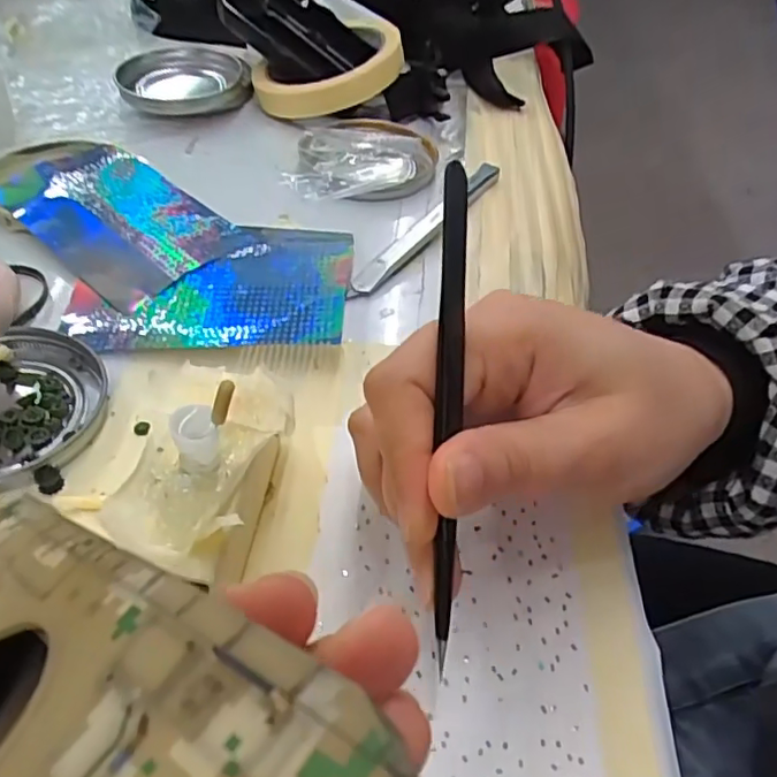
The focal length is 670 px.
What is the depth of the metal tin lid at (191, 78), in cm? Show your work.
Edges: (114, 80), (251, 80)
Actual span ≈ 8.9 cm
Span in pixels = 251 - 114 = 137 px
Depth = focal length * actual span / span in pixels = 670 * 8.9 / 137 = 43.5 cm
